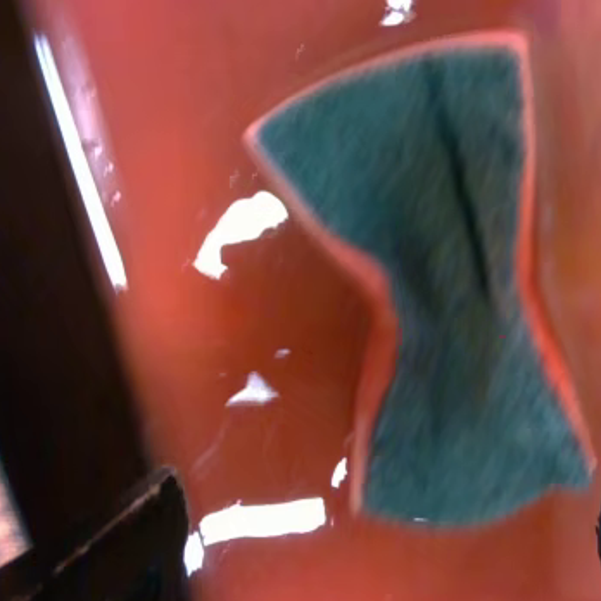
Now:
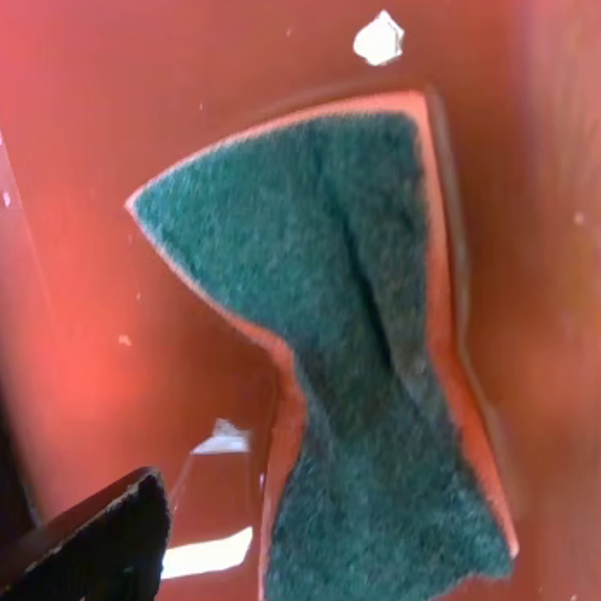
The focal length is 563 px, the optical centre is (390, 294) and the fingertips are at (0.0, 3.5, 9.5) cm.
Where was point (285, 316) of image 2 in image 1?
[393, 238]
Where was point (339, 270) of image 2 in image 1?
[446, 194]
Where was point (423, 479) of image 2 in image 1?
[514, 394]
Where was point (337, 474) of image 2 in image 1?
[440, 383]
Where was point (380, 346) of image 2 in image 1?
[479, 268]
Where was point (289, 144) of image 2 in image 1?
[406, 73]
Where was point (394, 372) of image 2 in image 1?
[490, 293]
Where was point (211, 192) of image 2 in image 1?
[333, 119]
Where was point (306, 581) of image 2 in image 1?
[406, 485]
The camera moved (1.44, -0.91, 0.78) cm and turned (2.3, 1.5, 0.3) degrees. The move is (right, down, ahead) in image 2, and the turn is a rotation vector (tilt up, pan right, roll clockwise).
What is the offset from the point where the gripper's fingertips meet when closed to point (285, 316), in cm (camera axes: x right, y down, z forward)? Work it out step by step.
Same point in image 1: (393, 238)
Lens distortion: small
Corrected for the turn = (393, 238) rotated by (-2.3, -1.5, -0.3) degrees = (378, 261)
Disparity in x = 378 - 285 = 93 px
Pixels from centre = 378 - 390 = -12 px
Depth = (focal length * move right - pixels from centre * move ahead) / disparity = (563 * 1.44 - (-12) * 0.78) / 93 = (810.72 - (-9.36)) / 93 = 820.08 / 93 = 8.8 cm
Right of the camera = (x - centre x) * depth / focal length = (285 - 390) * 8.8 / 563 = -1.6 cm
Down from the camera = (y - centre y) * depth / focal length = (316 - 294) * 8.8 / 563 = 0.3 cm
Offset = (right, down, depth) - fingertips = (-1.6, 0.3, 8.8) - (0.0, 3.5, 9.5) = (-1.6, -3.2, -0.7) cm
Would closing now pinch that exact spot? no
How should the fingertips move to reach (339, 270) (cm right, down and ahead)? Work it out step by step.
Same point in image 1: (446, 194)
Lens distortion: small
Corrected for the turn = (446, 194) rotated by (-2.3, -1.5, -0.3) degrees = (430, 217)
Disparity in x = 430 - 339 = 91 px
Pixels from centre = 430 - 390 = 40 px
Depth = (focal length * move right - pixels from centre * move ahead) / disparity = (563 * 1.44 - 40 * 0.78) / 91 = (810.72 - 31.2) / 91 = 779.52 / 91 = 8.6 cm
Right of the camera = (x - centre x) * depth / focal length = (339 - 390) * 8.6 / 563 = -0.8 cm
Down from the camera = (y - centre y) * depth / focal length = (270 - 294) * 8.6 / 563 = -0.4 cm
Offset = (right, down, depth) - fingertips = (-0.8, -0.4, 8.6) - (0.0, 3.5, 9.5) = (-0.8, -3.9, -0.9) cm
Would closing now pinch that exact spot? no
